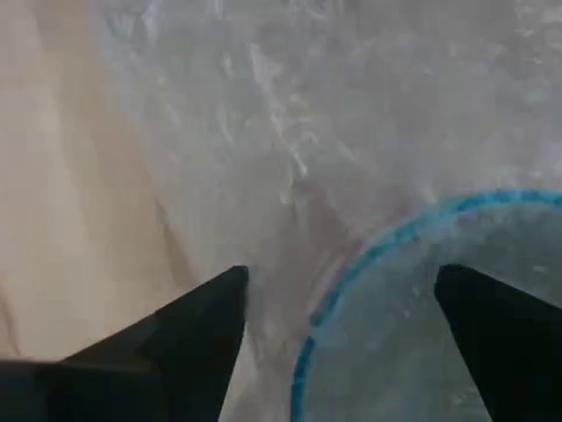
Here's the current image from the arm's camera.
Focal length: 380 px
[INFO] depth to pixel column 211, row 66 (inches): 6
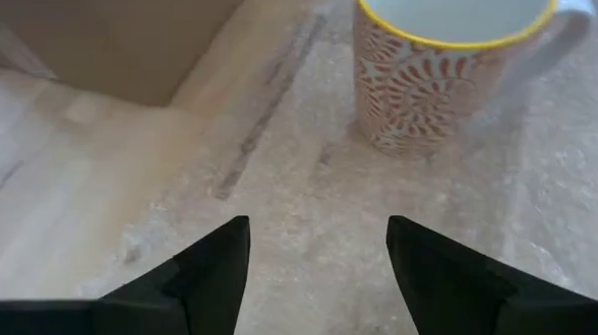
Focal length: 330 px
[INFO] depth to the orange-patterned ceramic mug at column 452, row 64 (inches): 6
